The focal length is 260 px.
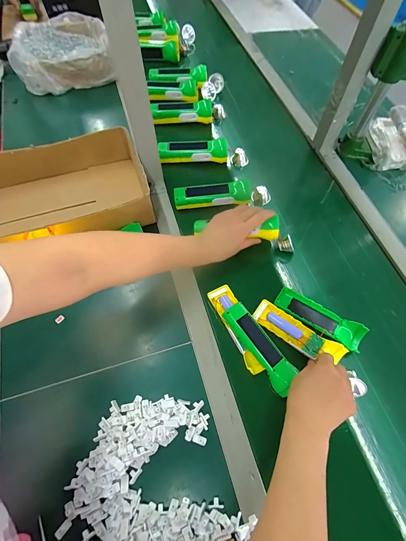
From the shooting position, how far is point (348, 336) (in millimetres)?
432

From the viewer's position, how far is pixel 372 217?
54.9 centimetres

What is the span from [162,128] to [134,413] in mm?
684

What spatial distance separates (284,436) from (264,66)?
1046mm

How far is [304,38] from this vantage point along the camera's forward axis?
0.98m

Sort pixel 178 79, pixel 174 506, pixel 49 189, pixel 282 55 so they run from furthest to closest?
pixel 282 55, pixel 178 79, pixel 49 189, pixel 174 506

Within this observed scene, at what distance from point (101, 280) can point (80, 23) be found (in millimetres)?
878

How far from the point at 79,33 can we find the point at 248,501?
1176 millimetres

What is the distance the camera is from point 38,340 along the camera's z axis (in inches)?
17.15

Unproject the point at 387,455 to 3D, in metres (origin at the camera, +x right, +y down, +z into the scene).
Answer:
(0.276, 0.277, 0.341)

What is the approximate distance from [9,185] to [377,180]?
83.1 centimetres

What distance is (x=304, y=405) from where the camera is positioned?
30.5 cm

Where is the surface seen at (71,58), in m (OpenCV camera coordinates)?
(-0.329, -0.532, 0.746)

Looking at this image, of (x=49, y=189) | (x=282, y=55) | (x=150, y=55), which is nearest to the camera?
(x=49, y=189)

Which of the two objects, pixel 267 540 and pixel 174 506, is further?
pixel 174 506

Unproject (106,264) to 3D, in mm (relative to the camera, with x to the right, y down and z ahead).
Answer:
(-122, -4, 347)

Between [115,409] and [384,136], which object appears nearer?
[115,409]

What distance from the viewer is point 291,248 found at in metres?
0.51

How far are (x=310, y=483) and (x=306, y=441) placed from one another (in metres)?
0.04

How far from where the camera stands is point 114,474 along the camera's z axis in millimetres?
323

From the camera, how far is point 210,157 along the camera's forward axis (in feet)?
2.09

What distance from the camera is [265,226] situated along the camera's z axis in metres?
0.49
